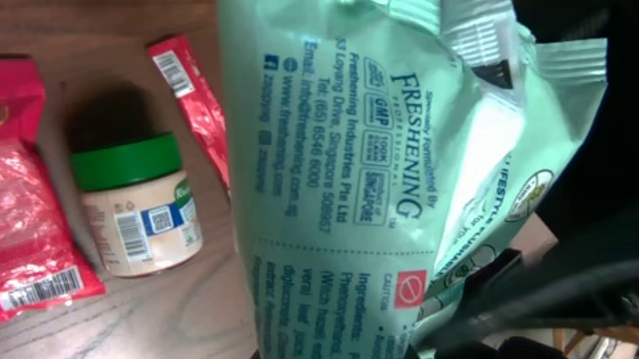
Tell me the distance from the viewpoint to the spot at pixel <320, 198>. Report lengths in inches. 2.5
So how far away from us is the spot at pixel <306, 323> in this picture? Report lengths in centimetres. 6.3
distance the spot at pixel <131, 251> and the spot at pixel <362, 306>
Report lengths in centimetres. 23.8
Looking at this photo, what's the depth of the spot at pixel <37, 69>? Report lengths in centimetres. 28.2
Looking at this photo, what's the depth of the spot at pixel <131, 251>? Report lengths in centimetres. 26.6
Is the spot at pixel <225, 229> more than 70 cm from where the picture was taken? No
